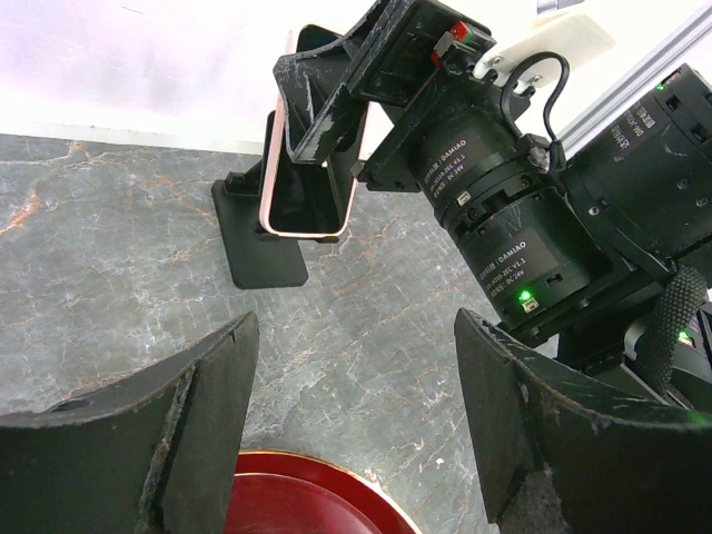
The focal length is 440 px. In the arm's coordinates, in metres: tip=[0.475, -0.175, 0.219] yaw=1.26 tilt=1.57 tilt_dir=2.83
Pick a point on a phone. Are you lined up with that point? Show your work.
Phone: pixel (305, 199)
Going straight down, the gripper lands at: (211, 470)
Gap right in the image: about 0.010 m
Gap up in the image: about 0.174 m
Image right, in the arm's axes = (cos(yaw), sin(yaw)) = (cos(1.26), sin(1.26)) = (0.306, 0.952)
Image up, in the arm's axes = (-sin(yaw), cos(yaw)) = (-0.952, 0.306)
Move = gap right * image right + gap up * image up = 0.010 * (0.306, 0.952) + 0.174 * (-0.952, 0.306) = (-0.163, 0.063) m
Target = tip + move = (0.475, -0.175) + (-0.163, 0.063) = (0.312, -0.112) m
Distance to move = sqrt((-0.163)^2 + 0.063^2) = 0.175 m
Lined up (within 0.02 m)? 0.175 >= 0.02, so no
